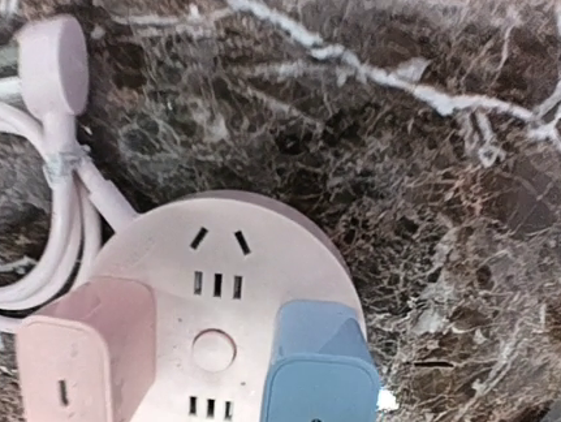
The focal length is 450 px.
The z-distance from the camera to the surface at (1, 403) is 7.1 inches.
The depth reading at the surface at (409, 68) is 6.1 inches.
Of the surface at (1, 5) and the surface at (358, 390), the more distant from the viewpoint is the surface at (1, 5).
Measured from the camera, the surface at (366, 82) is 6.2 inches away.
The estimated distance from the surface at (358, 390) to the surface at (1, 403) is 7.4 inches.
